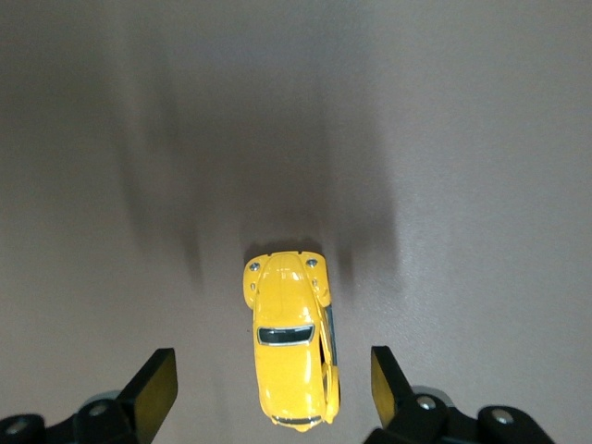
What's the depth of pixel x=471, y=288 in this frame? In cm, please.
19.4 cm

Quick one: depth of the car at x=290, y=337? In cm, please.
16.1 cm

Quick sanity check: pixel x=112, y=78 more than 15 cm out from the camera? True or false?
true

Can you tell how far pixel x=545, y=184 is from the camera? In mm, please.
182 mm

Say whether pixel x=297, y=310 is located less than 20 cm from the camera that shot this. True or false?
true

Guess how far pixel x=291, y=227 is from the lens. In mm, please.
199 mm

